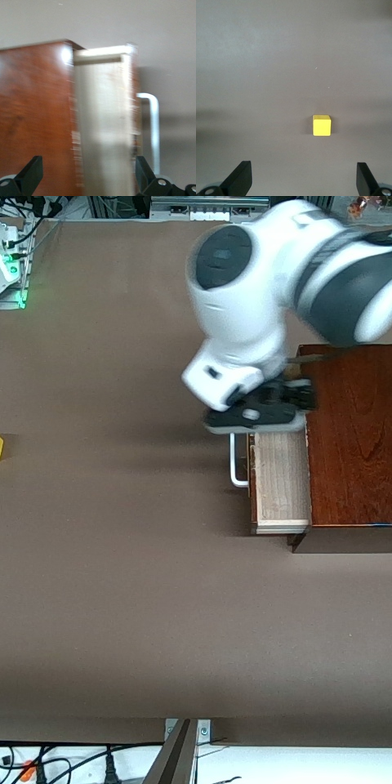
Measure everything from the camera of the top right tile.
Counting only the direction the gripper points, the block at pixel (321, 126) is ahead of the jaw tips by 34.8 centimeters.
To center on the block at pixel (321, 126), the arm must translate right.
